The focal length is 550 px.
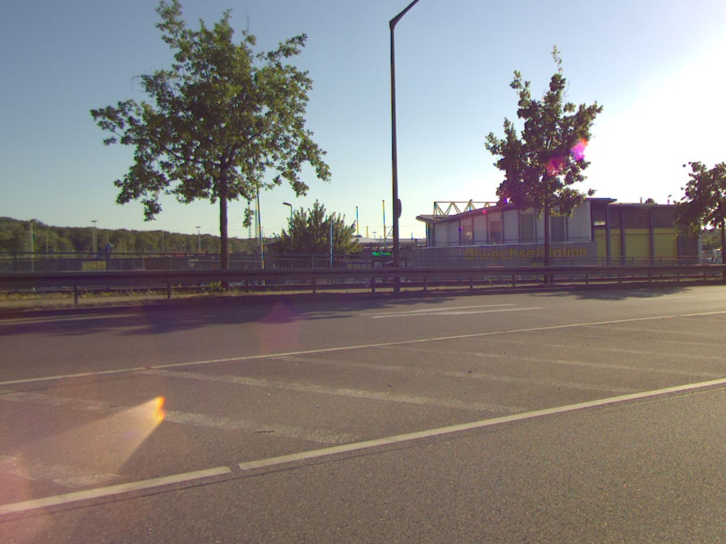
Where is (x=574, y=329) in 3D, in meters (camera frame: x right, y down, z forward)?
(3.93, 1.02, 9.98)

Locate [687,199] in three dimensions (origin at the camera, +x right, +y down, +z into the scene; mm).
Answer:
(16418, -3513, 26569)

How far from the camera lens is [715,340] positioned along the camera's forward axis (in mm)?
8653

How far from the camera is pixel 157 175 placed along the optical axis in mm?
15116

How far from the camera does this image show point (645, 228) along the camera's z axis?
44.0m

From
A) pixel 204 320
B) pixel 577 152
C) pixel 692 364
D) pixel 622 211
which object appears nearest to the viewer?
pixel 692 364

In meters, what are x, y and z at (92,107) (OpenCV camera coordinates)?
(-6.65, -3.93, 14.11)

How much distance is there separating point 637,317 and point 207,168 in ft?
38.5

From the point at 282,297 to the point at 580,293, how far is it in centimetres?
931

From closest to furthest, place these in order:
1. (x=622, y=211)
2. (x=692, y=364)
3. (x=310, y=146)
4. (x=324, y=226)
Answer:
(x=692, y=364)
(x=310, y=146)
(x=324, y=226)
(x=622, y=211)

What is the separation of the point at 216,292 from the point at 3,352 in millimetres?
6800

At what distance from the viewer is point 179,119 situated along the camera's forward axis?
1489 centimetres

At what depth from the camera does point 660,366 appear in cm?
686

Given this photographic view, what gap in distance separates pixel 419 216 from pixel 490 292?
92.1 ft

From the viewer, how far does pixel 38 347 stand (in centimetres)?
814

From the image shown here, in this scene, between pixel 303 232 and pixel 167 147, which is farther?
pixel 303 232

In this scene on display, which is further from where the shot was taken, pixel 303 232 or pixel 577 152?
pixel 303 232

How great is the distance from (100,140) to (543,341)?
11457 millimetres

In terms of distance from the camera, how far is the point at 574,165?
20.2 m

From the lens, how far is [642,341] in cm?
870

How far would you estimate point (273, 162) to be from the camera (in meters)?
16.4

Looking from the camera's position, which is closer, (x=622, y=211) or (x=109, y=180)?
(x=109, y=180)

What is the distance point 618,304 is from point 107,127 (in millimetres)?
14041
